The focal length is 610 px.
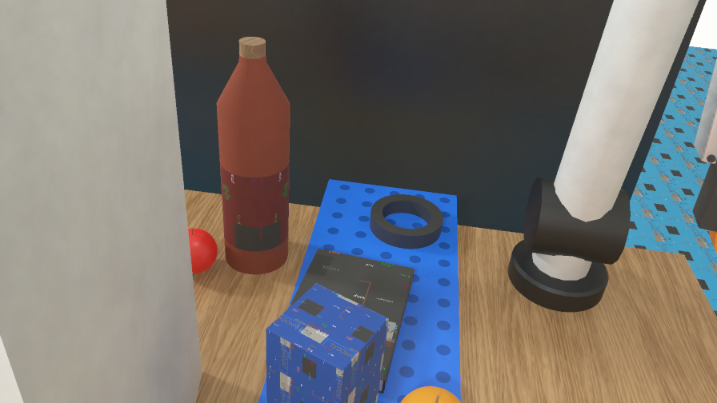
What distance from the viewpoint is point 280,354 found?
48.2 centimetres

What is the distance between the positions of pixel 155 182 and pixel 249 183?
305mm

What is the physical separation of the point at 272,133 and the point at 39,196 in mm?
480

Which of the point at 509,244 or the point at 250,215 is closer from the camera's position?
the point at 250,215

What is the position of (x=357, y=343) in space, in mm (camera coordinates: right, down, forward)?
(-1, 109, 470)

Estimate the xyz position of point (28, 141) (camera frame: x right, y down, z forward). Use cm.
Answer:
(-13.1, -2.4, 24.5)

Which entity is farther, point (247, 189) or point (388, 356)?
point (247, 189)

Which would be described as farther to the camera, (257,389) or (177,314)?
(257,389)

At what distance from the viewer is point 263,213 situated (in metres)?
0.785

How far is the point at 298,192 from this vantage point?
131.2 cm

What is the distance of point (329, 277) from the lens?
0.807 meters

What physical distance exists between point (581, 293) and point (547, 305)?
1.80 inches

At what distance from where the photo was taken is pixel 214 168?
130.5 centimetres

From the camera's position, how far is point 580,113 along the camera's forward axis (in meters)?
0.710

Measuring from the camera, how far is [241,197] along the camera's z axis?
769 mm

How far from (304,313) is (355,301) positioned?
11.22 inches

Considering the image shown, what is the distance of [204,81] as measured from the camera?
119.8 centimetres
